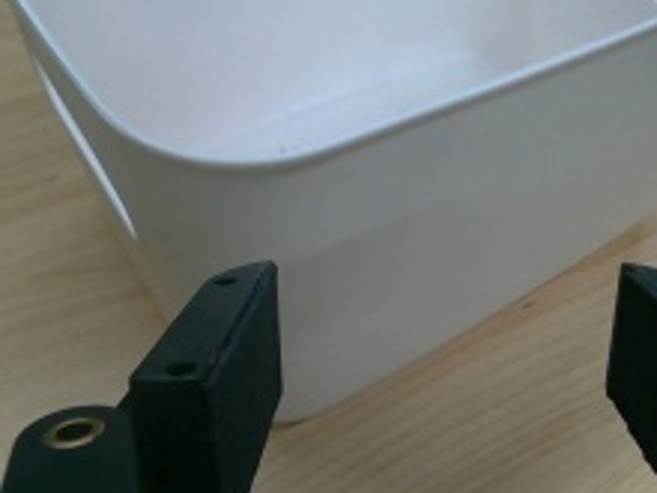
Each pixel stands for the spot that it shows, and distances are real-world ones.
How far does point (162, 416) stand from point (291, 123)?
11.48 inches

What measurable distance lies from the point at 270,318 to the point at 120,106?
0.235m

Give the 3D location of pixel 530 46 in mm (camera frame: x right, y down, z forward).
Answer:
(114, -113, 363)

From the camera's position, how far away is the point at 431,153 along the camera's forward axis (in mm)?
155

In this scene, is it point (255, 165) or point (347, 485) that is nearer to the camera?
point (255, 165)

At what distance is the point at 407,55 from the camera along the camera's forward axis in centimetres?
37.6

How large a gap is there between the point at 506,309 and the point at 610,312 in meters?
0.049

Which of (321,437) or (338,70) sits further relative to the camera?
(338,70)

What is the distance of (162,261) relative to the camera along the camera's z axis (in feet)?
0.575

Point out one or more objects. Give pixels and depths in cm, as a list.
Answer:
- bin (455, 201): 17.9 cm

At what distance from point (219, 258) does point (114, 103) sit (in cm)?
17.7

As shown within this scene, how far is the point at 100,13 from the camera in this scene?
27.6cm

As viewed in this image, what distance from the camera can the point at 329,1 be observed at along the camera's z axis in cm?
33.4

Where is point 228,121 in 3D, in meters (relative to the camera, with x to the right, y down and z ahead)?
(-0.050, -0.064, 0.342)

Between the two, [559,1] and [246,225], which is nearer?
[246,225]

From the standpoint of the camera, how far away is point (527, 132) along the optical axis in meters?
0.172

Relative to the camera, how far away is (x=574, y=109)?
6.97 inches

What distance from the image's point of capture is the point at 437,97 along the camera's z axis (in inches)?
14.50
